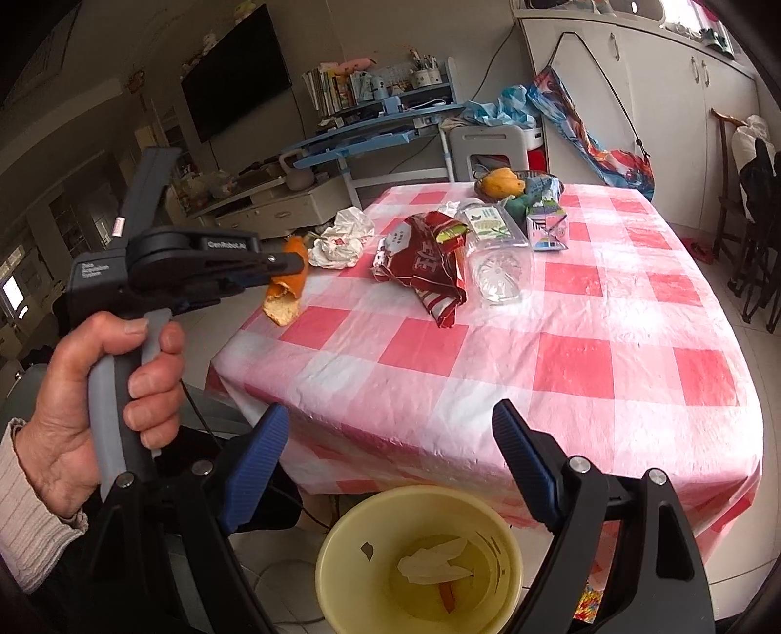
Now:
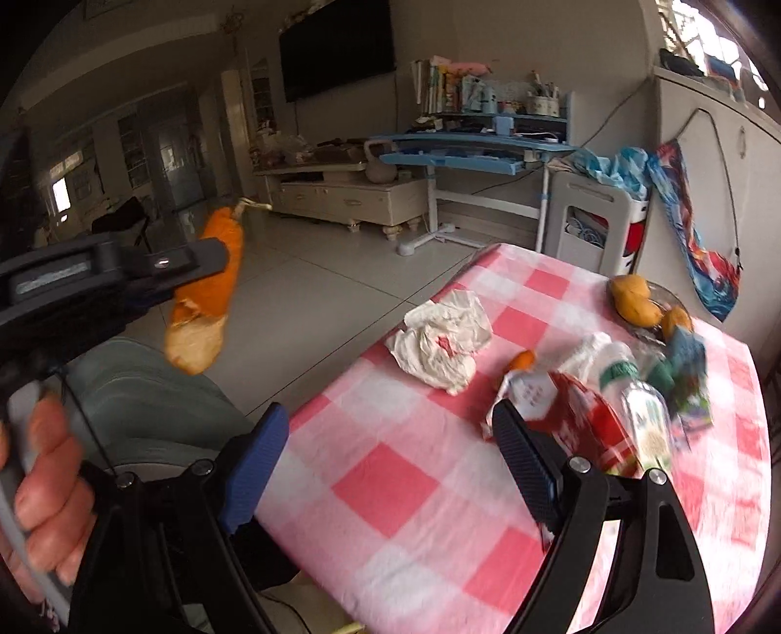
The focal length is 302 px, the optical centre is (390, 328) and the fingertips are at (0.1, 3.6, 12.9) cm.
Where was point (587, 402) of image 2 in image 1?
[423, 216]
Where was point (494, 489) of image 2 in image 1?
[390, 302]
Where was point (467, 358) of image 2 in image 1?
[353, 240]
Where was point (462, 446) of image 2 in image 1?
[364, 289]
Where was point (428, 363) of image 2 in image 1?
[329, 254]
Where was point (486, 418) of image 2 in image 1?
[373, 264]
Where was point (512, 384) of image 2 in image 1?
[384, 238]
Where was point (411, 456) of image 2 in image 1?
[329, 305]
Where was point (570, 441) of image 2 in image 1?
[429, 250]
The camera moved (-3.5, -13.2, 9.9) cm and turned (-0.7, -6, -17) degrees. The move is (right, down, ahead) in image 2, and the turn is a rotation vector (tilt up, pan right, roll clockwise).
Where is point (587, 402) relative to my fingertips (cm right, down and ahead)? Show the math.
Match in image 1: (423, 216)
Lens distortion: too large to triangulate
Estimated depth ≈ 15.0 cm
Right of the camera ≈ 12.0 cm
Down from the camera ≈ 4.5 cm
From the fingertips = (right, down, depth) - fingertips = (12.0, 4.5, 15.0) - (0.1, 3.6, 12.9) = (11.9, 0.9, 2.1) cm
Is that point where the fingertips would close? no
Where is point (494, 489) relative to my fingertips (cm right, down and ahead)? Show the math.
Match in image 1: (390, 302)
Lens distortion: too large to triangulate
Estimated depth ≈ 17.6 cm
Right of the camera ≈ 7.1 cm
Down from the camera ≈ 11.1 cm
From the fingertips = (right, down, depth) - fingertips = (7.1, 11.1, 17.6) - (0.1, 3.6, 12.9) = (7.0, 7.5, 4.7) cm
Is that point where the fingertips would close? no
